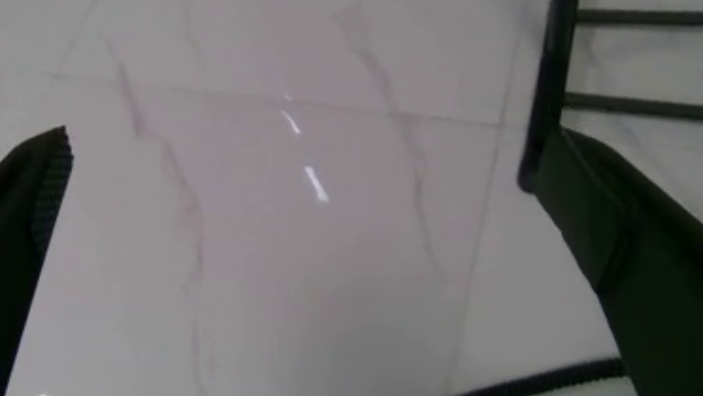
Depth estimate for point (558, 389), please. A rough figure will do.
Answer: 734 mm
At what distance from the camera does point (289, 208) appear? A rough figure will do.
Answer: 875 mm
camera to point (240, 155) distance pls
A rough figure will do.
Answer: 923 mm
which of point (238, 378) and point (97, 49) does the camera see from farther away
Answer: point (97, 49)
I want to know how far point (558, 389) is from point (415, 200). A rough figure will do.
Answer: 276 mm
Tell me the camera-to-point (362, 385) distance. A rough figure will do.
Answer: 765 mm
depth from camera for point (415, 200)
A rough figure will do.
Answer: 851 mm
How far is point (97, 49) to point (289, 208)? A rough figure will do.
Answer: 506 mm
